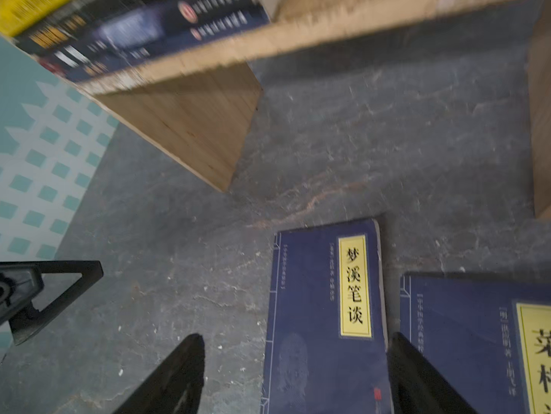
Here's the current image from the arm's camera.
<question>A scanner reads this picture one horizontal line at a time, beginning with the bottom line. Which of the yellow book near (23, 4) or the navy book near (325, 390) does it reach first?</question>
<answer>the navy book</answer>
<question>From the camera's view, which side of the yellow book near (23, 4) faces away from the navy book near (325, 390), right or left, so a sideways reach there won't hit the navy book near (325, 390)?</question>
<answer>left</answer>
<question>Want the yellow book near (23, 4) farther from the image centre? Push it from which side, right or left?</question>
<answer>right</answer>
